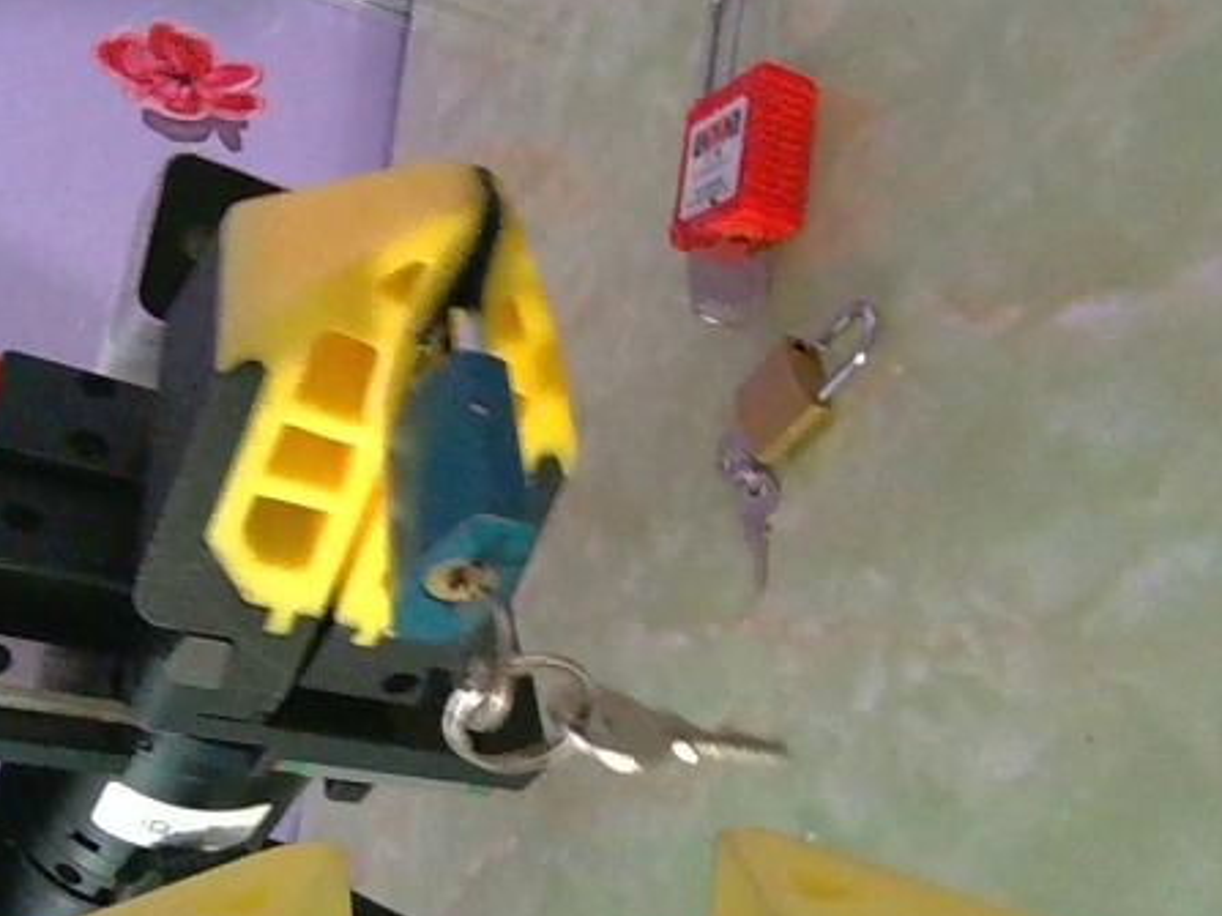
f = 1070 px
the brass padlock at (785,395) span across:
2.0 cm
the brass padlock at (785,395) end-to-end length:
4.5 cm
est. distance the blue padlock at (463,531) to the brass padlock at (785,395):
17.6 cm
